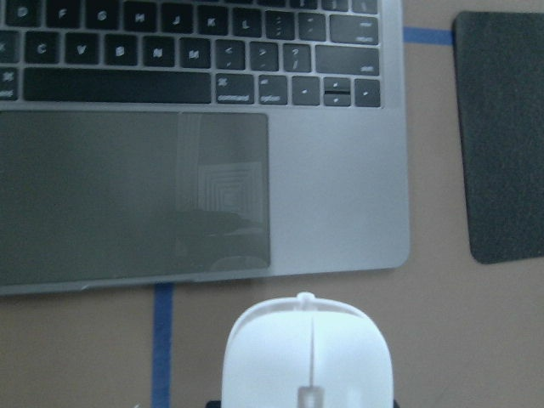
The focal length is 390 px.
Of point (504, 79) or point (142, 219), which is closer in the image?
point (142, 219)

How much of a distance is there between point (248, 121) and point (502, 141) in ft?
0.562

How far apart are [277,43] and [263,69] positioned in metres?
0.017

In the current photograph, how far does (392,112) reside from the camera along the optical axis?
0.238 m

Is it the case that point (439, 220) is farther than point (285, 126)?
Yes

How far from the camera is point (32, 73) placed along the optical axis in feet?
0.657

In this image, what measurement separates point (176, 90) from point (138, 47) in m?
0.030

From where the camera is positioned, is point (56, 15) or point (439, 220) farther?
point (439, 220)

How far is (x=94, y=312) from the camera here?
20.9cm

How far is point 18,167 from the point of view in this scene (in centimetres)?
19.7

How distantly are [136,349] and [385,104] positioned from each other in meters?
0.199

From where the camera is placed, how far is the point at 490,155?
0.259 m

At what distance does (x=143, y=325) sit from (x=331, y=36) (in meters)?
0.195

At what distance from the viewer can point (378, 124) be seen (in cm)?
23.6

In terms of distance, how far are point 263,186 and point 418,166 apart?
103 millimetres

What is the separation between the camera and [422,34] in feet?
0.834

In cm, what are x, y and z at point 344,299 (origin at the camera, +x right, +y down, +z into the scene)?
(4.3, 5.6, 23.6)

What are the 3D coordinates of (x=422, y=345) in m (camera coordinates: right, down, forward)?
(0.094, 0.087, 0.245)

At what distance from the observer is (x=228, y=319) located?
222mm

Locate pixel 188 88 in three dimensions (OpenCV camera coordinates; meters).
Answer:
(-0.045, -0.064, 0.214)

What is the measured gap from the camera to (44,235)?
0.199 m
